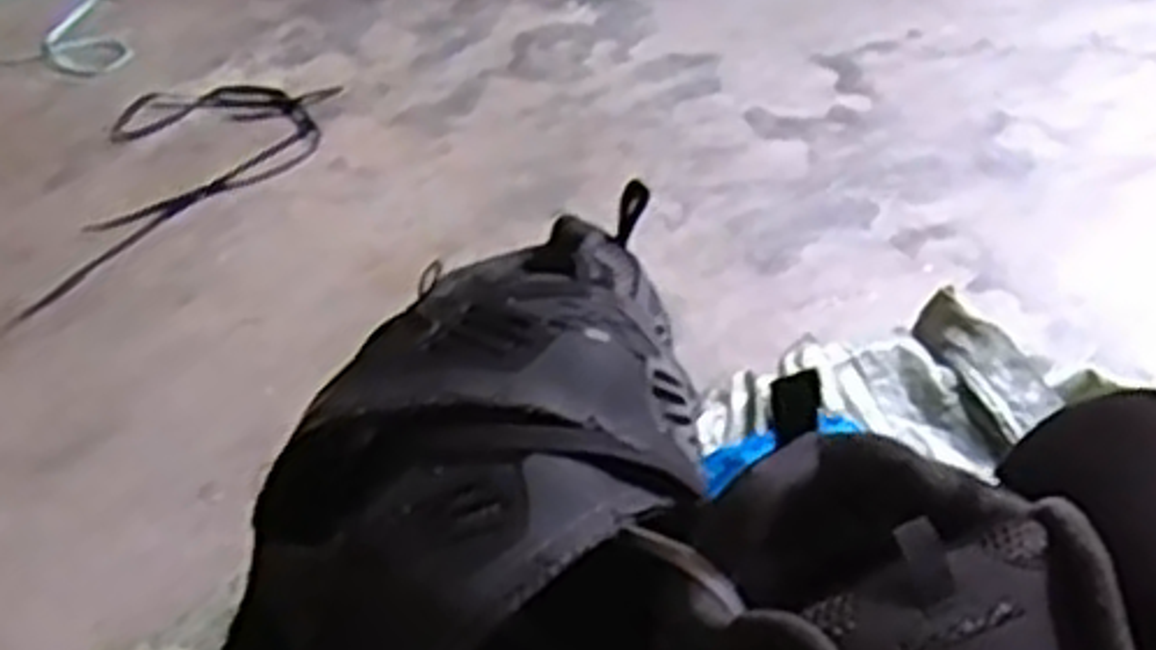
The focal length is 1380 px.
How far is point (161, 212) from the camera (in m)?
1.30
